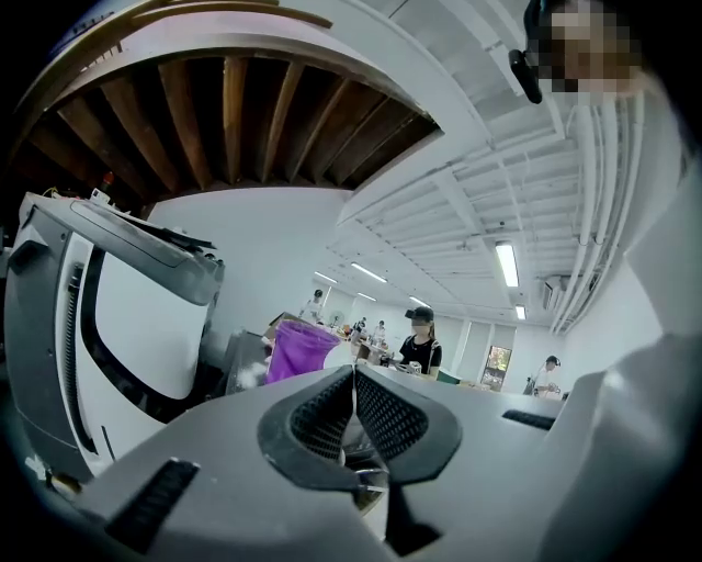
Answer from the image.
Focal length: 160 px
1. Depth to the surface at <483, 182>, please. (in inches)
48.0
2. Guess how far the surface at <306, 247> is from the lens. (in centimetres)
171.5
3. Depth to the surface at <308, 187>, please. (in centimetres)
162.3
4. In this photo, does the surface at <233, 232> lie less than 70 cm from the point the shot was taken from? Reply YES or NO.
NO.
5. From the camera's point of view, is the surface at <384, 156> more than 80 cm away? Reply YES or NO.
YES.
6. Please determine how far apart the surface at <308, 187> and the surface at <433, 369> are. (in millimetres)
2133
